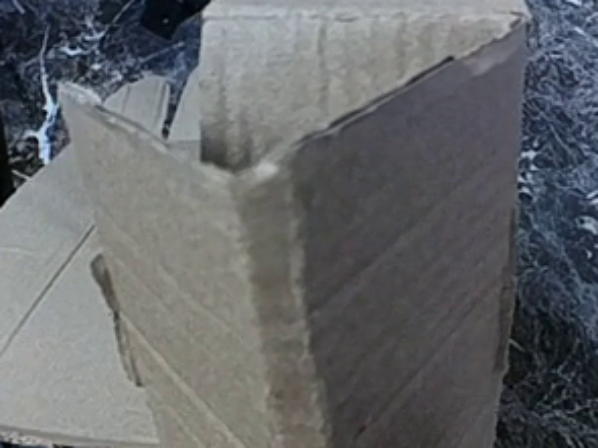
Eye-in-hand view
Which is nearer in depth, pixel (292, 402) or pixel (586, 327)?
pixel (292, 402)
How far does pixel (175, 394) lie from the point of view of this shot in cm? Digits only.
10.2
Now determine: pixel (266, 1) or pixel (532, 404), which is farther from the camera?
pixel (532, 404)
What's the length of the vector from pixel (586, 327) to pixel (532, 404) in cm? Digits only.
5.8
How far does pixel (262, 219) lie from the point of view of this shot in cm? Digits only.
6.1
